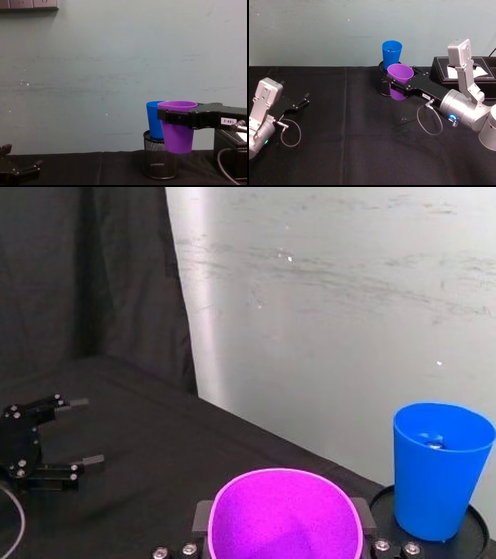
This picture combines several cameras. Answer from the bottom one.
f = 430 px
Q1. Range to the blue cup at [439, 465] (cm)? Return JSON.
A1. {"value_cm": 25.8}

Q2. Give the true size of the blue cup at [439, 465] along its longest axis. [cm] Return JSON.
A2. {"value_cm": 9.7}

